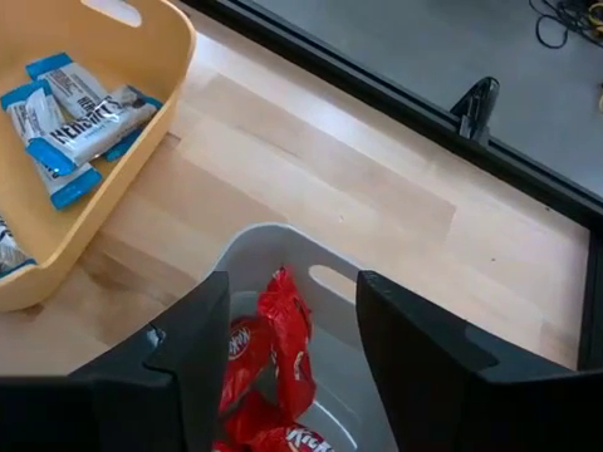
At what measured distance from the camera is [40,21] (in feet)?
0.871

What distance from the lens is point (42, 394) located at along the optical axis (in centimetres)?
3.3

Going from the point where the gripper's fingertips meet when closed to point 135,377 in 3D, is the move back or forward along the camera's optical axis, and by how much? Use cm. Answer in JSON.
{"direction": "back", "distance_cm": 5.5}

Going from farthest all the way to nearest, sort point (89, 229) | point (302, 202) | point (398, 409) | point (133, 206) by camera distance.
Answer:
1. point (302, 202)
2. point (133, 206)
3. point (89, 229)
4. point (398, 409)

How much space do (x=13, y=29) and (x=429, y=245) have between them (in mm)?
329

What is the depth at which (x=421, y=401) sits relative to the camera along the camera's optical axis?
8.1cm

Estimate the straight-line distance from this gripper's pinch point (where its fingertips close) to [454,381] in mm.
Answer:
47

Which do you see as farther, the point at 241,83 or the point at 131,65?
the point at 241,83

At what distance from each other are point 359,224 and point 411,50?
66.06 inches

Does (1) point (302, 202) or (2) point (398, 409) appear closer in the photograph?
(2) point (398, 409)

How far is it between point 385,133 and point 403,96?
0.037m

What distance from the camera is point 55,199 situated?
23.7 cm

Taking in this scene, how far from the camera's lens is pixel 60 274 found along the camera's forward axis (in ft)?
0.695

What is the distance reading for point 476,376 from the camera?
65 millimetres

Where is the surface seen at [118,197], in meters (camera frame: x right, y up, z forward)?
(-0.114, 0.018, 0.247)

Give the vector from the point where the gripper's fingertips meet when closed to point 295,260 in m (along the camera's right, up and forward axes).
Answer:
(-0.004, 0.001, 0.097)

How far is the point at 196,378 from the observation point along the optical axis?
0.068m

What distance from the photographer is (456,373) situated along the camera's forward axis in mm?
70

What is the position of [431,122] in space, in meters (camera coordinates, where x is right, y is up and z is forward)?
(0.108, 0.087, 0.353)

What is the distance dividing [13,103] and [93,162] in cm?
6.4

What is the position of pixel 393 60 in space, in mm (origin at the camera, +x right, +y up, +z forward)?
(373, 673, 1702)

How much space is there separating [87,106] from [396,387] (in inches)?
10.65

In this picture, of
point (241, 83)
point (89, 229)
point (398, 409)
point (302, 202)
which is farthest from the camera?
point (241, 83)

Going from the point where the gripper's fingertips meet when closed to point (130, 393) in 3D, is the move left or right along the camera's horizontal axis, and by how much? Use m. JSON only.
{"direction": "left", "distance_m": 0.019}

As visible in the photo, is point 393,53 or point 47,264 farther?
point 393,53

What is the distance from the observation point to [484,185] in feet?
1.170
